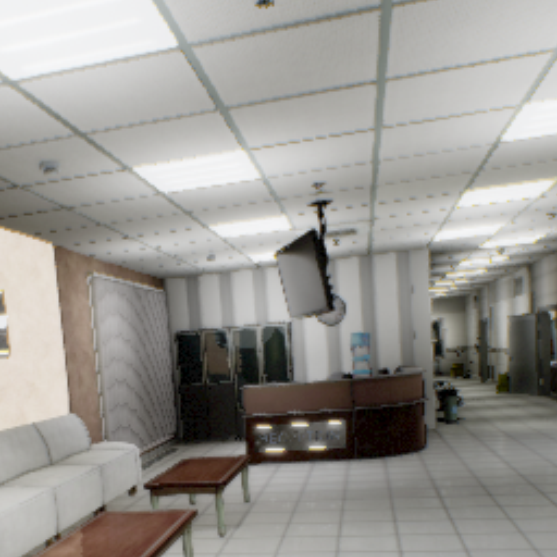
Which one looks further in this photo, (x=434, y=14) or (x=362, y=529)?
(x=362, y=529)

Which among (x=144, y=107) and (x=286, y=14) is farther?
(x=144, y=107)

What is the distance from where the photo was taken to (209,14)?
3.63 meters

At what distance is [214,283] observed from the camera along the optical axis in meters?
14.0

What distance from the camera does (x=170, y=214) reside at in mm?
7981

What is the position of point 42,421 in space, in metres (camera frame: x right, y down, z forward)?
(-2.77, 1.66, 7.73)

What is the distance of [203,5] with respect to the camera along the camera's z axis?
3.54 meters

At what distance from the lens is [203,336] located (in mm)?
13367

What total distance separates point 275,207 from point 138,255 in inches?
124

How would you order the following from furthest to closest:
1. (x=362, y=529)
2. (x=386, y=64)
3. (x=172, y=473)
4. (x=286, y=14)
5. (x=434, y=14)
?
(x=172, y=473) > (x=362, y=529) > (x=386, y=64) > (x=434, y=14) > (x=286, y=14)

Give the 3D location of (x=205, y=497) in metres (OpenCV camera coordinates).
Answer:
(-0.88, 2.65, 8.06)

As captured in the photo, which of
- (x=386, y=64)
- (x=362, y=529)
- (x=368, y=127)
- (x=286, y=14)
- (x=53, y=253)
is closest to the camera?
(x=286, y=14)

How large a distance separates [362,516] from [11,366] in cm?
411

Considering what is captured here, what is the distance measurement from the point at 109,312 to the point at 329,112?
20.0ft

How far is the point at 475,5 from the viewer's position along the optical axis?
3.98 meters

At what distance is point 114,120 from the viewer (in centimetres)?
485

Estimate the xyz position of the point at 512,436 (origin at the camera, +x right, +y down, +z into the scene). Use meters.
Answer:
(3.72, 2.63, 11.57)

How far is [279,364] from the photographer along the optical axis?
13.2 metres

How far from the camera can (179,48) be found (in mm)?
3976

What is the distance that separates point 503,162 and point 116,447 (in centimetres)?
539

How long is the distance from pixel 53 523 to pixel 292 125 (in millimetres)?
3956

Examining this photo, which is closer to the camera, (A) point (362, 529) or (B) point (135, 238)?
(A) point (362, 529)

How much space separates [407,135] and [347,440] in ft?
17.3
